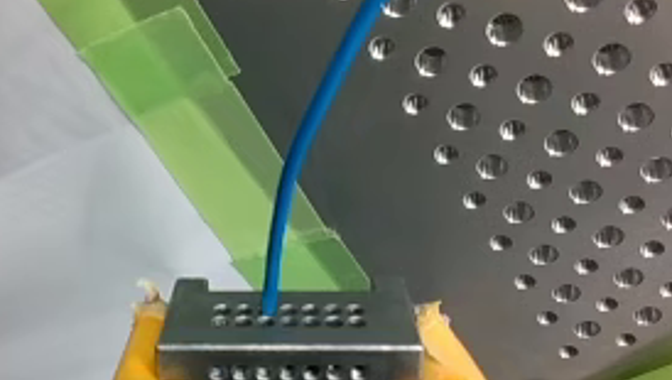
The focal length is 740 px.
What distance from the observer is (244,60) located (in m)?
0.214

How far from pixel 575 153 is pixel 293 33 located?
0.088 m

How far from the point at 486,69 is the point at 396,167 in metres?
0.042

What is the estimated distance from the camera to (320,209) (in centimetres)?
24.7

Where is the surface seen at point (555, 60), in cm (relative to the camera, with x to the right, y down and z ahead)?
(5.7, -3.4, 20.2)

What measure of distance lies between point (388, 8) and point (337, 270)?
0.102 meters

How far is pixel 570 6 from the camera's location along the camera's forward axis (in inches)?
7.57

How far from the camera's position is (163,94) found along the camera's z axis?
0.737 ft

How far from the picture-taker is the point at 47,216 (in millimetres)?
275

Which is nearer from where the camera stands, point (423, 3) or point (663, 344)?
point (423, 3)

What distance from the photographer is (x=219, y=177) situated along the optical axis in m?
0.244

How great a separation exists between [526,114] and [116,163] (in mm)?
132

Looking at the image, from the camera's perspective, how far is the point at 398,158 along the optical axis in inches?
9.01

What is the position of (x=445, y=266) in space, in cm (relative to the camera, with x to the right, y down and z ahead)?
(3.7, 2.6, 25.6)

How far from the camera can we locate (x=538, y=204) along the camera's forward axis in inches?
9.19

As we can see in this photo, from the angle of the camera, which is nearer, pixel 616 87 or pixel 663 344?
pixel 616 87

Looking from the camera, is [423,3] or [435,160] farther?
[435,160]
